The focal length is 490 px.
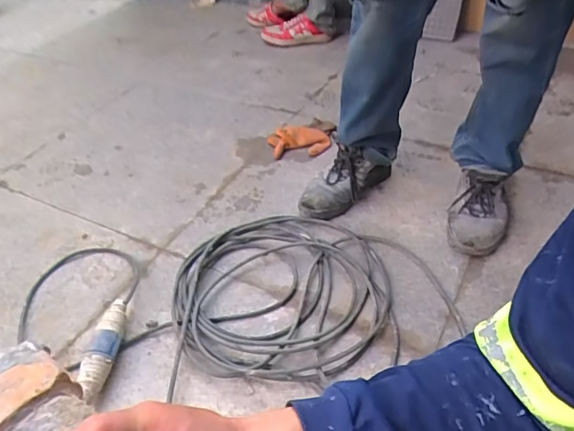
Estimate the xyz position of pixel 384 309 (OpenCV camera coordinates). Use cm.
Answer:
(17.7, 17.1, 88.7)

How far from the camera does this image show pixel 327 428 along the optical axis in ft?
0.97

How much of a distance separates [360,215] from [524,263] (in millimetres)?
337

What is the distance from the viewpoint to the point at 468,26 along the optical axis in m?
1.59

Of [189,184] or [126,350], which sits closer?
[126,350]

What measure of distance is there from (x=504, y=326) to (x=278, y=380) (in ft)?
1.75

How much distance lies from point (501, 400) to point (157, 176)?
107.5cm

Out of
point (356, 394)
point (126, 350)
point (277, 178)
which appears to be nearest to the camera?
point (356, 394)

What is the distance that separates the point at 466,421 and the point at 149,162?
45.45 inches

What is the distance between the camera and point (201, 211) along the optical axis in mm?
1152

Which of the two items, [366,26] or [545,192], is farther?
[545,192]

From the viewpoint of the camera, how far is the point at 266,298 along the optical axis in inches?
37.29

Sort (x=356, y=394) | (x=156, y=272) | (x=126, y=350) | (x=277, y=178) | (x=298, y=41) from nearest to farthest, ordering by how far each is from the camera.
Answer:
(x=356, y=394) < (x=126, y=350) < (x=156, y=272) < (x=277, y=178) < (x=298, y=41)

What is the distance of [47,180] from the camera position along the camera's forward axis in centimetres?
132.3

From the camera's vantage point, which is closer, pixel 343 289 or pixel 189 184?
pixel 343 289

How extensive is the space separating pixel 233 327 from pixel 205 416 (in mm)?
626

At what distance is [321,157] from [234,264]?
14.78 inches

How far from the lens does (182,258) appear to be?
104.5cm

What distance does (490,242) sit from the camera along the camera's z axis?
0.93 metres

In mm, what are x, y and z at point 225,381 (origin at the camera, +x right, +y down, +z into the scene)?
(-101, 274, 819)

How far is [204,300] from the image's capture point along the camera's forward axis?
3.104ft

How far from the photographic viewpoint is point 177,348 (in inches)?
33.82

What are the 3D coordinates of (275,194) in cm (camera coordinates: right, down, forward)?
(-2.6, -5.0, 116.4)
